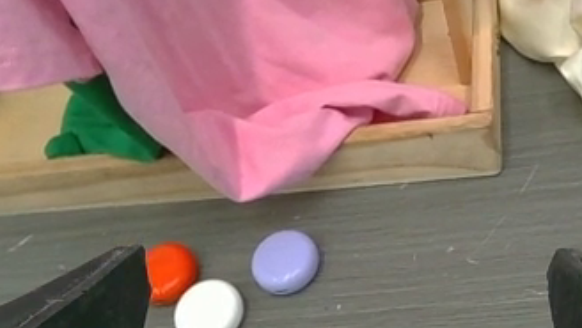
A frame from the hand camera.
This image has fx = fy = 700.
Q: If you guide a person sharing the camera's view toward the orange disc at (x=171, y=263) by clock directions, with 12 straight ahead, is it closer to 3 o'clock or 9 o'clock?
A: 9 o'clock
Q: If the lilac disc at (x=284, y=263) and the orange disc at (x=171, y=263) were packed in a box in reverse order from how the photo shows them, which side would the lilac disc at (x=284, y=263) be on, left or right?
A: left
